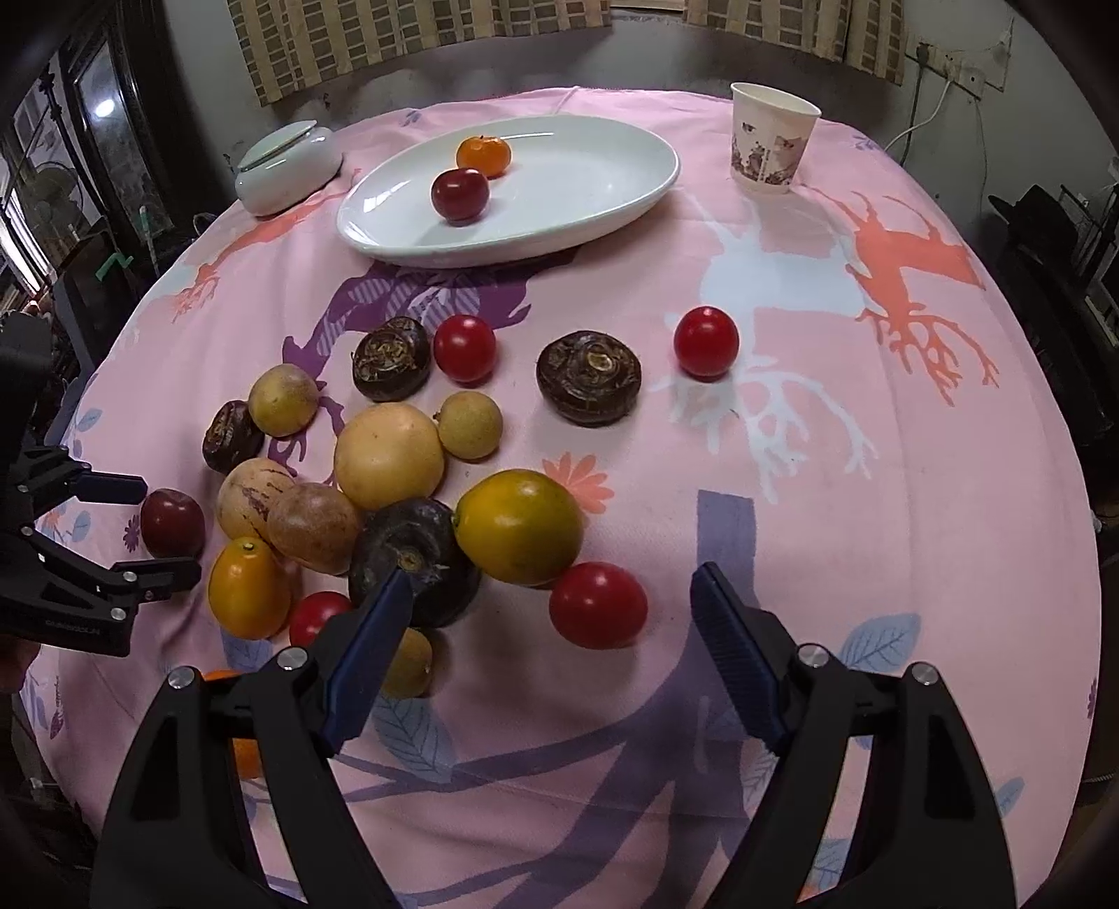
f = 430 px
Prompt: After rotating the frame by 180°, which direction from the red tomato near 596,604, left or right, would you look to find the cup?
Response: Left

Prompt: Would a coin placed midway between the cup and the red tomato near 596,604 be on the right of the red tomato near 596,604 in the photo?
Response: Yes

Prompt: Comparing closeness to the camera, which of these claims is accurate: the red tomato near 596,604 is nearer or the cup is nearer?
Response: The red tomato is nearer

